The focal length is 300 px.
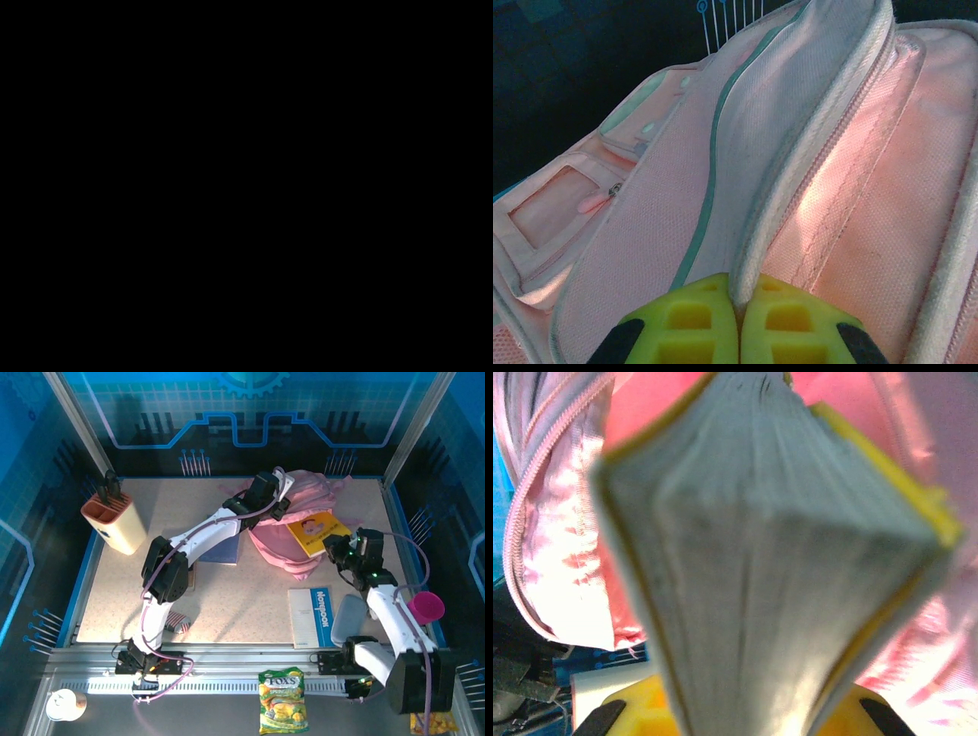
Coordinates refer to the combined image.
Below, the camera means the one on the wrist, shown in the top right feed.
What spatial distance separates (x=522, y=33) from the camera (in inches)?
11.08

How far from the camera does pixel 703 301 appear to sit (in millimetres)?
71

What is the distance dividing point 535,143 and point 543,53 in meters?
0.111

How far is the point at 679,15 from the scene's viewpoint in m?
0.377

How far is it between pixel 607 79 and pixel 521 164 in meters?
0.149

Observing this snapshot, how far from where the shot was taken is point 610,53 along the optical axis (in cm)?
34.9

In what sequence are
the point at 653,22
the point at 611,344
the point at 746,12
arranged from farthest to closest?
the point at 746,12
the point at 653,22
the point at 611,344

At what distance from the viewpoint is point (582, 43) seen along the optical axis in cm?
32.2

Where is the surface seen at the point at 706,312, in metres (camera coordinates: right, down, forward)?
(-0.007, 0.032, 0.071)

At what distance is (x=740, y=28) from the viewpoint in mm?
457

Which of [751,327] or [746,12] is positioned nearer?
[751,327]

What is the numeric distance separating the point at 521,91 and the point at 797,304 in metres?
0.365

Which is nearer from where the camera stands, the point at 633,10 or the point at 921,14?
the point at 633,10

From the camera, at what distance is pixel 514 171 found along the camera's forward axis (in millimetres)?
360

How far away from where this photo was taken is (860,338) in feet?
0.186

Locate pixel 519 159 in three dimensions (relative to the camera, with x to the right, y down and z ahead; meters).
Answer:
(-0.262, -0.027, 0.355)

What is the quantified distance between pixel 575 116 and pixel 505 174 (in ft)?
0.353
